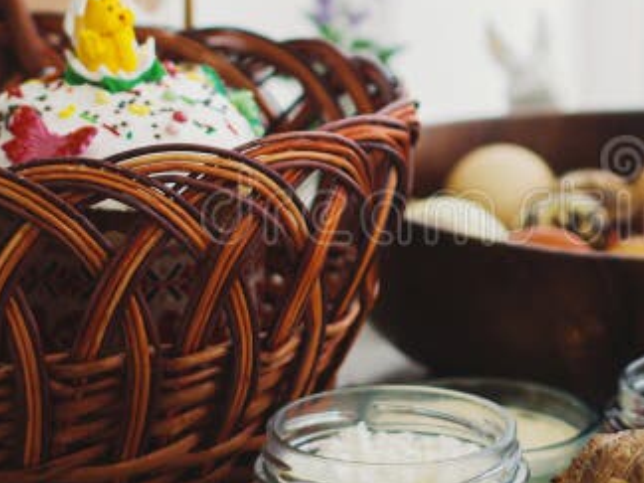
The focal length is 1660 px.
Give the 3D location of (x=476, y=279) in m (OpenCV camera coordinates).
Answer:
(0.09, 0.02, 0.94)

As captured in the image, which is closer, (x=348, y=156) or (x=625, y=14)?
(x=348, y=156)

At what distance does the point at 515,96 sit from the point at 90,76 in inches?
22.2

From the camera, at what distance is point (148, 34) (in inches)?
38.0

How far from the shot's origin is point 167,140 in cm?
80

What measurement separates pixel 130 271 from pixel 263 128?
25 cm

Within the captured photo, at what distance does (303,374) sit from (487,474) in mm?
112

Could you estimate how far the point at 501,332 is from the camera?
3.11 ft

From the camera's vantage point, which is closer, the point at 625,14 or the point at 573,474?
the point at 573,474

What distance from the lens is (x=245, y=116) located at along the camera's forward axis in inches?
35.5

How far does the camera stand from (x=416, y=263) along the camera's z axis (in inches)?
38.3

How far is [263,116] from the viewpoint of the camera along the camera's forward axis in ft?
3.21

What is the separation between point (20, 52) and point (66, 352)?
0.30 meters

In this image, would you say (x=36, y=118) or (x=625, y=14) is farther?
(x=625, y=14)

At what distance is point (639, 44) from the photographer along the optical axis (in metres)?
2.48

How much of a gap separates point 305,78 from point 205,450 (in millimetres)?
280

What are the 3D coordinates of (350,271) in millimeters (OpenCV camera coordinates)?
(14, 15, 815)

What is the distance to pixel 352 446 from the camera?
752mm

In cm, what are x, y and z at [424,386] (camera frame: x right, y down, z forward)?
(5, 7, 81)

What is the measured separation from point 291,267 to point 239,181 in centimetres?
7

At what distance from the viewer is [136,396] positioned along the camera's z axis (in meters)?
0.73
